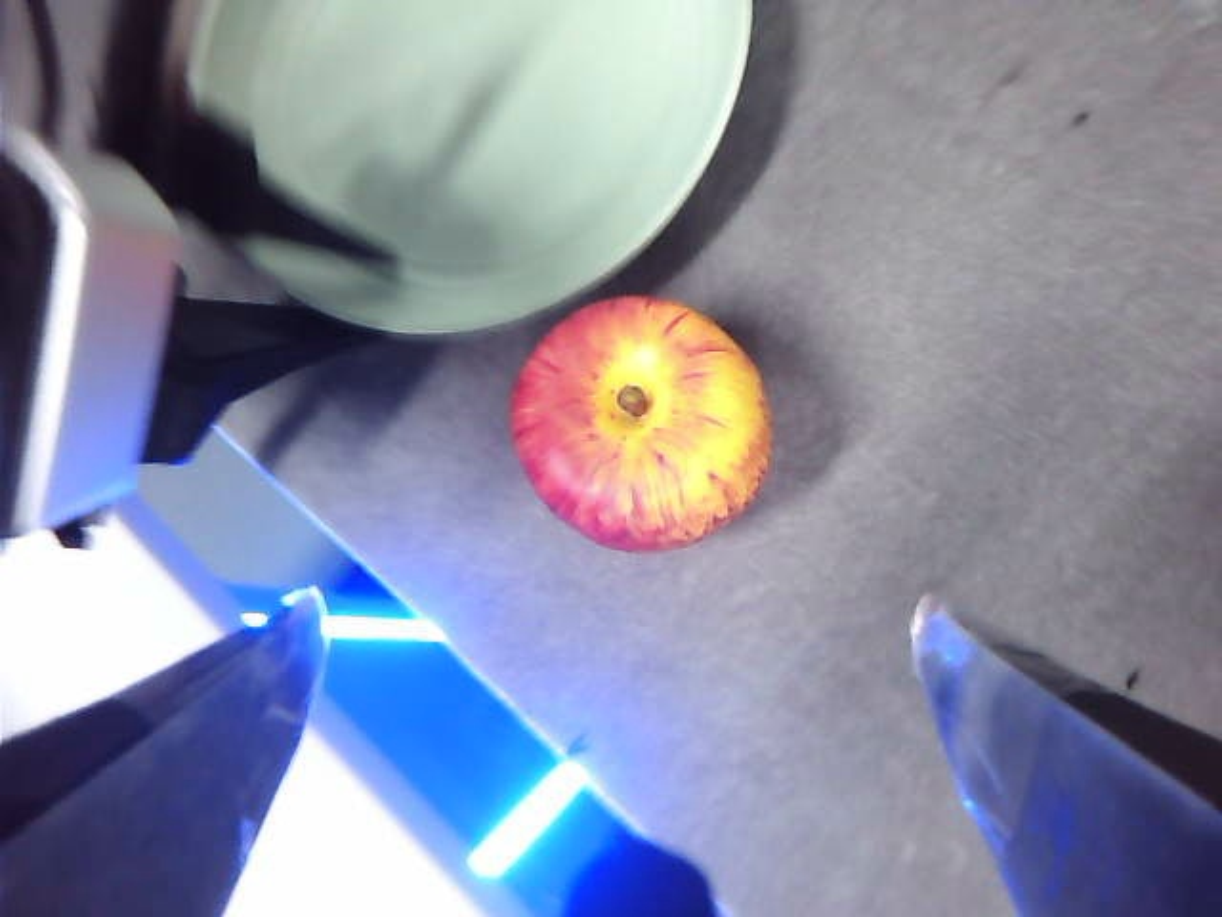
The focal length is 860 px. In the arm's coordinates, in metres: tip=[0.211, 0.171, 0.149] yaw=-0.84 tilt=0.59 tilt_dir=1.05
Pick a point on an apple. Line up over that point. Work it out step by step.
Apple: at (638, 415)
Where the gripper would land: (713, 619)
Offset right in the picture ≈ -0.013 m
Offset up in the picture ≈ 0.052 m
Picture right, in the arm's axes = (cos(yaw), sin(yaw)) = (cos(-0.84), sin(-0.84)) = (0.667, -0.745)
Picture up, in the arm's axes = (-sin(yaw), cos(yaw)) = (0.745, 0.667)
Move = offset right * picture right + offset up * picture up = -0.013 * (0.667, -0.745) + 0.052 * (0.745, 0.667) = (0.030, 0.044) m
New position = tip + move = (0.211, 0.171) + (0.030, 0.044) = (0.241, 0.215) m
Length of the move = sqrt(0.030^2 + 0.044^2) = 0.053 m
Already lined up (within 0.02 m)? 0.053 >= 0.02, so no
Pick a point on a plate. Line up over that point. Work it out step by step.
Plate: at (516, 144)
Where the gripper would land: (713, 619)
Offset right in the picture ≈ -0.068 m
Offset up in the picture ≈ 0.163 m
Picture right, in the arm's axes = (cos(yaw), sin(yaw)) = (cos(-0.84), sin(-0.84)) = (0.667, -0.745)
Picture up, in the arm's axes = (-sin(yaw), cos(yaw)) = (0.745, 0.667)
Move = offset right * picture right + offset up * picture up = -0.068 * (0.667, -0.745) + 0.163 * (0.745, 0.667) = (0.076, 0.159) m
New position = tip + move = (0.211, 0.171) + (0.076, 0.159) = (0.287, 0.330) m
Length of the move = sqrt(0.076^2 + 0.159^2) = 0.176 m
Already lined up (within 0.02 m)? 0.176 >= 0.02, so no
